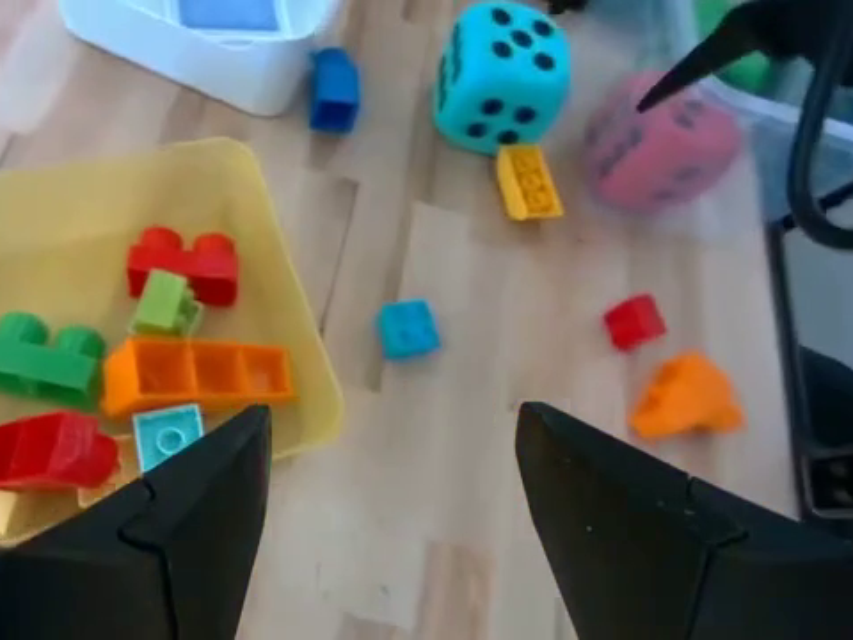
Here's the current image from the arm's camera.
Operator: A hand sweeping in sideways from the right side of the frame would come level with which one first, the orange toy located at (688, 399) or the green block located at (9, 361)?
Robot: the orange toy
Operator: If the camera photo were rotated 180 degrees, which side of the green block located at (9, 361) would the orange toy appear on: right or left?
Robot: left
